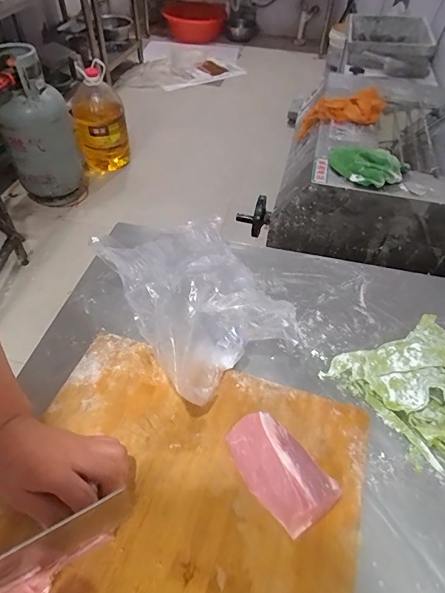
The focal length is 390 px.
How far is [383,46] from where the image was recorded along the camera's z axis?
1845 mm

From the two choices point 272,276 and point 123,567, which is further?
point 272,276

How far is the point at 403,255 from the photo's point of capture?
33.88 inches

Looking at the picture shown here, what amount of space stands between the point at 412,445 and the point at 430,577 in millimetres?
135

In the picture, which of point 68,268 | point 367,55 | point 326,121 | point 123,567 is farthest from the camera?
point 68,268

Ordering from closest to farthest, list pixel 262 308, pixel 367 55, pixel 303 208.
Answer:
pixel 262 308, pixel 303 208, pixel 367 55

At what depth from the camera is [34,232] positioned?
212.9 cm

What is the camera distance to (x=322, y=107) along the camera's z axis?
96.6 centimetres

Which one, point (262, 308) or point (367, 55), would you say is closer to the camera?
point (262, 308)

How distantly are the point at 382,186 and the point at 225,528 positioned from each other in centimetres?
64.0

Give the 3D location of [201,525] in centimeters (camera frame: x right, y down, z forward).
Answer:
(-2.1, 23.3, 40.0)

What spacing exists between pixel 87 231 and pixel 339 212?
167.8 cm

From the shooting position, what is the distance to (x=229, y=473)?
1.423ft

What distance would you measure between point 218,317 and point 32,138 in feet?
5.81

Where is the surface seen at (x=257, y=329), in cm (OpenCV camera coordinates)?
(4.6, 4.3, 51.0)

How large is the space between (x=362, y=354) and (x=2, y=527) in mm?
478

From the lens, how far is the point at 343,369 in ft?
1.81

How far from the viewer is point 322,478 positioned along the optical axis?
0.41 meters

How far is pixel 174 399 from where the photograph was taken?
49.1 centimetres

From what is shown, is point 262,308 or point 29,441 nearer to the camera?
point 29,441

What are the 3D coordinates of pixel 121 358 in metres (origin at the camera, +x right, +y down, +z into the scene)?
(-0.135, 0.084, 0.528)

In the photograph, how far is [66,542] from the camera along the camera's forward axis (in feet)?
1.14

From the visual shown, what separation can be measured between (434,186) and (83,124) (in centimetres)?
206.4
